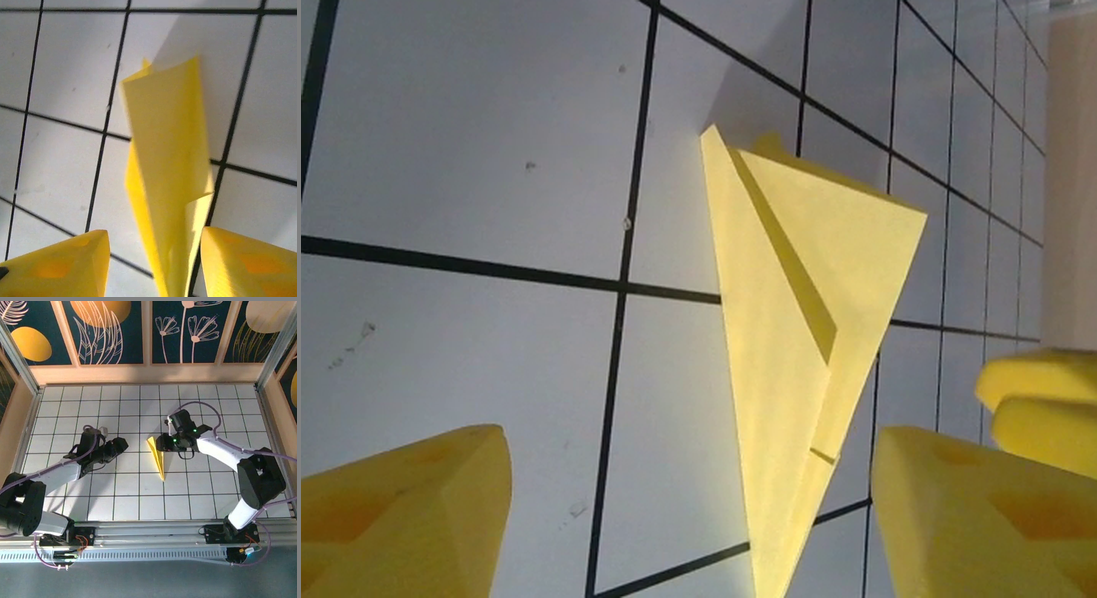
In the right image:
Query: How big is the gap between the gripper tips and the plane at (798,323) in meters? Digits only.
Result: 0.14
